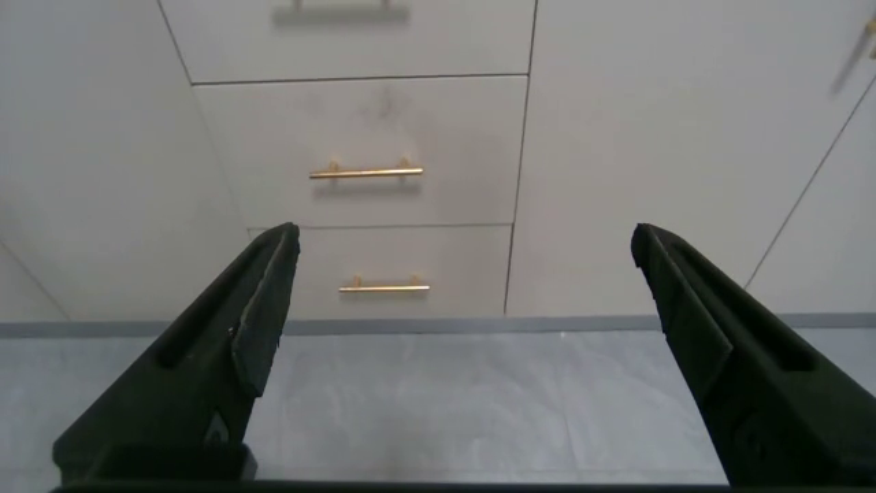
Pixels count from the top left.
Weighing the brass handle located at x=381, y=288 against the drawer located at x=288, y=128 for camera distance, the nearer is the drawer.
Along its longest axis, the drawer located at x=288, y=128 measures 410 mm.
